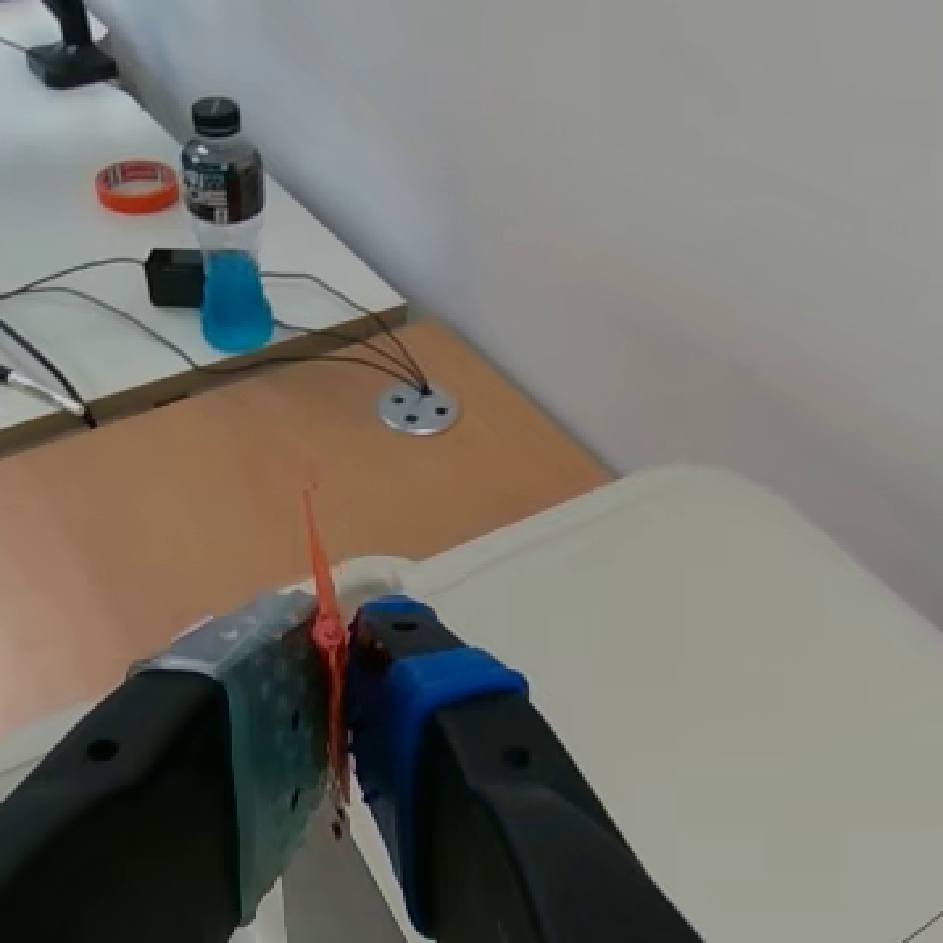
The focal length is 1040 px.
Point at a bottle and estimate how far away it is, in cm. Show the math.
Position in the image: (222, 161)
Edge pixels: (219, 98), (233, 350)
Size in pixels = √((233 − 219)² + (350 − 98)²) = 252 px
Real size ≈ 22.5 cm
Depth = focal length × real size ÷ size in pixels = 1040 × 22.5 ÷ 252 = 92.9 cm
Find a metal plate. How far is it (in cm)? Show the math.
Position in the image: (414, 412)
Edge pixels: (377, 410), (459, 410)
Size in pixels = 459 − 377 = 82 px
Real size ≈ 7.5 cm
Depth = focal length × real size ÷ size in pixels = 1040 × 7.5 ÷ 82 = 95.1 cm
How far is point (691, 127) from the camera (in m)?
0.682
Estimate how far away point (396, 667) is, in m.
0.108
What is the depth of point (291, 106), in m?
1.142
